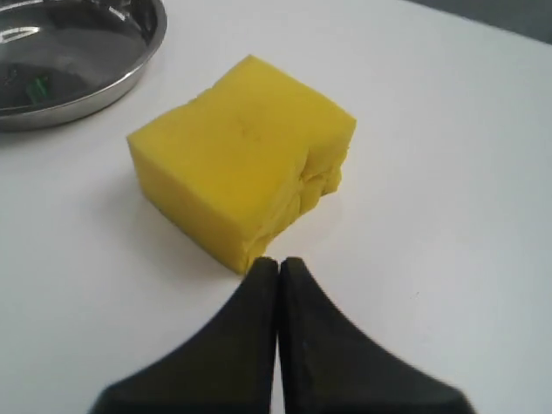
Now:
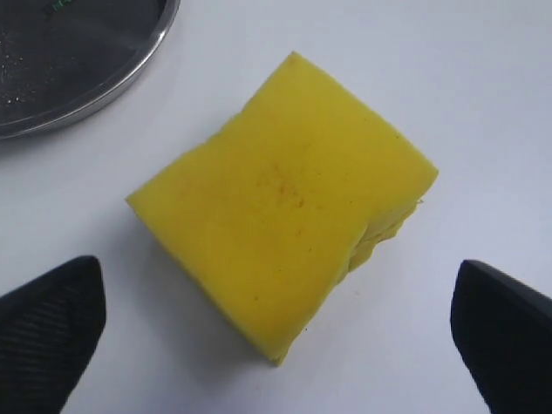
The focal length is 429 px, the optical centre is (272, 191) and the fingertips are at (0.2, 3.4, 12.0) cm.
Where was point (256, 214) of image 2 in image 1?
[225, 144]
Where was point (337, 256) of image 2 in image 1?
[286, 166]
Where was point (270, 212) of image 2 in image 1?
[236, 144]
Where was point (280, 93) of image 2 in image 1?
[240, 76]
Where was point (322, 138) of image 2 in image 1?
[272, 101]
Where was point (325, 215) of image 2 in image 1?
[277, 144]
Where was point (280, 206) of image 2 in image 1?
[243, 140]
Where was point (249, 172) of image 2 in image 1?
[220, 121]
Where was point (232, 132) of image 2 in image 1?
[206, 98]
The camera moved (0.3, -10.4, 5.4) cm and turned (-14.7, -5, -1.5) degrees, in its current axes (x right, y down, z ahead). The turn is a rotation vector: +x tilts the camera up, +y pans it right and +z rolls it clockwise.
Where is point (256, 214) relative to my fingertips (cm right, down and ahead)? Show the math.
Match in image 1: (225, 144)
Lens distortion: small
Corrected for the turn = (225, 144) rotated by (14.7, 5, 1.5) degrees = (264, 26)
Parallax in y = 26 - 214 = -188 px
Pixels from centre = 26 - 191 = -165 px
Depth = (focal length * move down - pixels from centre * move ahead) / parallax = (429 * (-10.4) - (-165) * 5.4) / (-188) = (-4461.6 - (-891)) / (-188) = -3570.6 / (-188) = 19.0 cm
Right of the camera = (x - centre x) * depth / focal length = (256 - 272) * 19.0 / 429 = -0.7 cm
Down from the camera = (y - centre y) * depth / focal length = (214 - 191) * 19.0 / 429 = 1.0 cm
Offset = (right, down, depth) - fingertips = (-0.7, 1.0, 19.0) - (0.2, 3.4, 12.0) = (-0.9, -2.4, 7.0) cm
Between the fingers? no
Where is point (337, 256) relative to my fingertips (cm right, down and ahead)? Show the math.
Match in image 1: (286, 166)
Lens distortion: small
Corrected for the turn = (286, 166) rotated by (14.7, 5, 1.5) degrees = (328, 52)
Parallax in y = 52 - 256 = -204 px
Pixels from centre = 52 - 191 = -139 px
Depth = (focal length * move down - pixels from centre * move ahead) / parallax = (429 * (-10.4) - (-139) * 5.4) / (-204) = (-4461.6 - (-750.6)) / (-204) = -3711 / (-204) = 18.2 cm
Right of the camera = (x - centre x) * depth / focal length = (337 - 272) * 18.2 / 429 = 2.8 cm
Down from the camera = (y - centre y) * depth / focal length = (256 - 191) * 18.2 / 429 = 2.8 cm
Offset = (right, down, depth) - fingertips = (2.8, 2.8, 18.2) - (0.2, 3.4, 12.0) = (2.6, -0.6, 6.2) cm
Between the fingers? no
